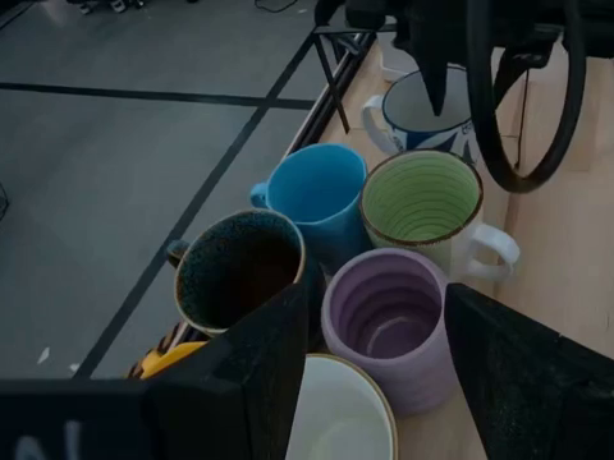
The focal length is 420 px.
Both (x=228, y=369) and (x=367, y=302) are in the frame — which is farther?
(x=367, y=302)

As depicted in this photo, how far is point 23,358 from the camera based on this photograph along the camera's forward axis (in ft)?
5.770

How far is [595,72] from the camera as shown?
501mm

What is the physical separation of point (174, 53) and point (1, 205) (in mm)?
1441

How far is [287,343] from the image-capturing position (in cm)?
8.1

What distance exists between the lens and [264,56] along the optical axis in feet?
8.534

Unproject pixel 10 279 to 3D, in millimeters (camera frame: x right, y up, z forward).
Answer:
(-1393, -234, 2075)

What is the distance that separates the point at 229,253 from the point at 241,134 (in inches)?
76.92

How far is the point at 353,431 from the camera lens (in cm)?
21.4

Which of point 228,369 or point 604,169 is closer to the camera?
point 228,369

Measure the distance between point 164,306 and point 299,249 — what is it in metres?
1.526

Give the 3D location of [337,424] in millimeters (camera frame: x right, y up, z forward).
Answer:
(16, -106, 222)

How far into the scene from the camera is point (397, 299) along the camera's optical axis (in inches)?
11.62

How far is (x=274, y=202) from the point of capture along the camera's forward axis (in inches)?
14.09

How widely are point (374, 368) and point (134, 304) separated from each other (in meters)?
1.698

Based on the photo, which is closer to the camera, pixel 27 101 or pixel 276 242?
pixel 276 242

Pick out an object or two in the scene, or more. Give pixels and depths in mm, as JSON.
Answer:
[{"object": "white mug", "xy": [342, 409], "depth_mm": 220}, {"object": "purple mug", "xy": [389, 318], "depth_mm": 312}]

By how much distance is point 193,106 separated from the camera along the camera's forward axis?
249.6 centimetres
